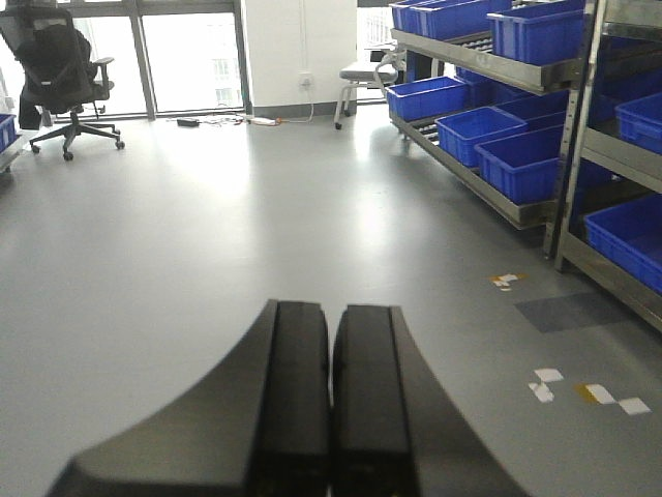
Prompt: Is pixel (519, 263) or pixel (587, 458) the nearer one? Answer in a sentence.
Response: Looking at pixel (519, 263) and pixel (587, 458), what sits nearer the lens is pixel (587, 458).

Prompt: How far away from the viewer does pixel (208, 448) sit, in metres? Answer in a sentence.
Response: The estimated depth of pixel (208, 448) from the camera is 0.07 m.

Prompt: Is distance camera to the shelf at pixel (486, 72) smaller than 1 m?
Response: No.

Prompt: Tell me how far it is between pixel (240, 245) and pixel (519, 263). (in metres) Answer in a sentence.
Response: A straight line from pixel (240, 245) to pixel (519, 263) would be 1.17 m long.

Prompt: In this picture, how far from the camera is pixel (273, 27), in metres? Answer in a sentence.
Response: The estimated depth of pixel (273, 27) from the camera is 3.97 m.

Prompt: Find the depth of pixel (240, 245). (in metres) Answer in a sentence.
Response: Pixel (240, 245) has a depth from the camera of 2.26 m.

Prompt: what is distance of pixel (470, 363) to the camera
(in metres) Answer in a sentence.
Response: The scene depth at pixel (470, 363) is 1.54 m.

